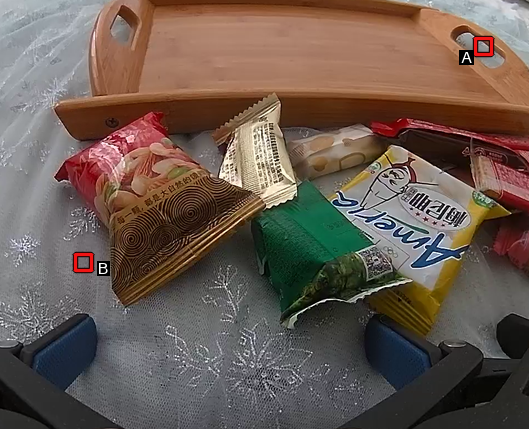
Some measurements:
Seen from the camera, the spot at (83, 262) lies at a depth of 15.9 cm.
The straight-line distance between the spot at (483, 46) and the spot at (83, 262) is 43.5 cm.
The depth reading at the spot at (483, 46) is 37.8 cm.
